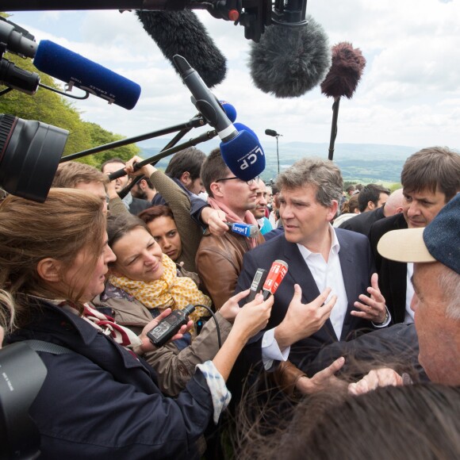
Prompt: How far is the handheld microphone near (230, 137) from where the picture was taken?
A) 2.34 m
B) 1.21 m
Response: B

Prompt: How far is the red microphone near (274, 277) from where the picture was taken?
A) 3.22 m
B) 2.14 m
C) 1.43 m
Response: C

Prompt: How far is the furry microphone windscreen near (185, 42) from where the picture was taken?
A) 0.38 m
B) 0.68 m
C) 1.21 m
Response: C

